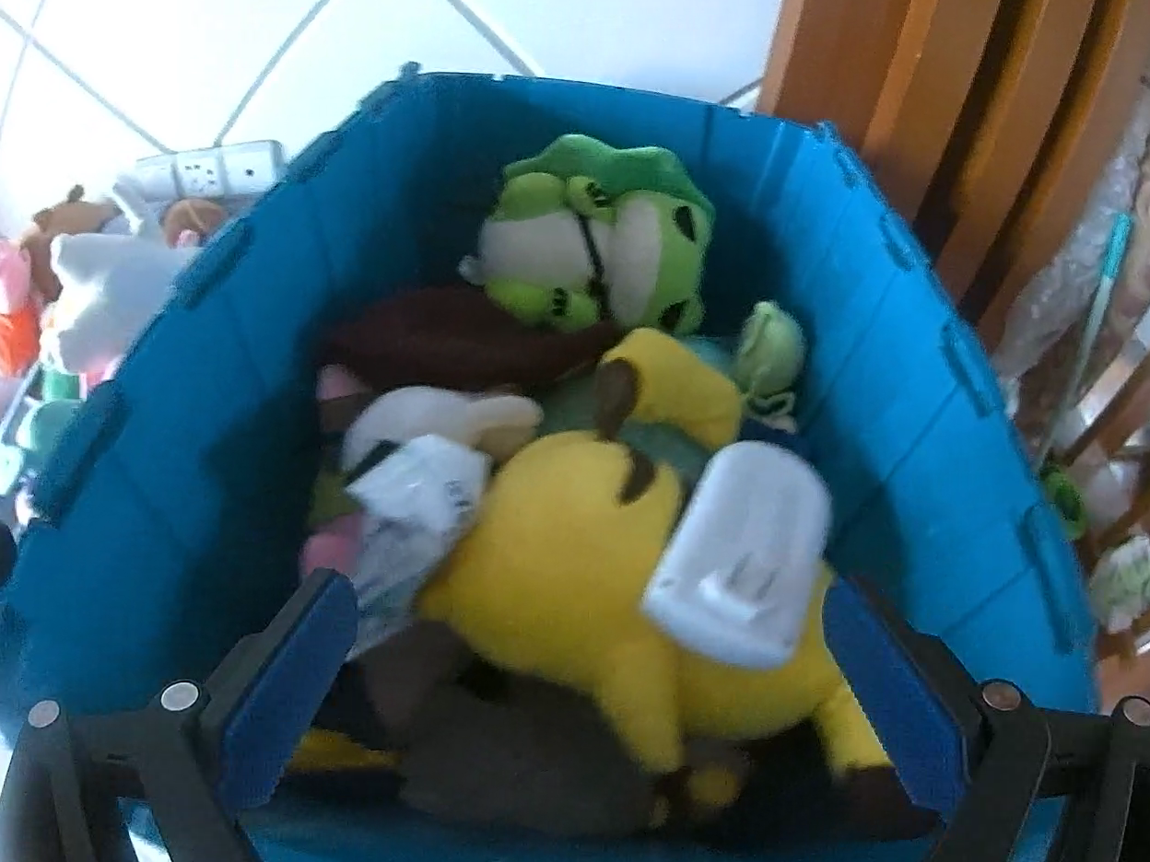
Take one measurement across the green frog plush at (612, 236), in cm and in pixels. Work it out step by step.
Physical size ≈ 19.7 cm
Opposite edges: (485, 222), (707, 247)
Size in the image = √((707 - 485)² + (247 - 222)²) = 223 px
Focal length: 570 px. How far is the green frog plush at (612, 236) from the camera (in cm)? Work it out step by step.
Distance = focal length · physical size / size in the image = 570 · 19.7 / 223 = 50.4 cm
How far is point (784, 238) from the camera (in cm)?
49.8
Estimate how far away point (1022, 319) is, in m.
0.658
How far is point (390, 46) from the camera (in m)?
0.530
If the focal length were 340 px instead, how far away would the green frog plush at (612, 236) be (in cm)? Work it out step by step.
Distance = focal length · physical size / size in the image = 340 · 19.7 / 223 = 30.0 cm
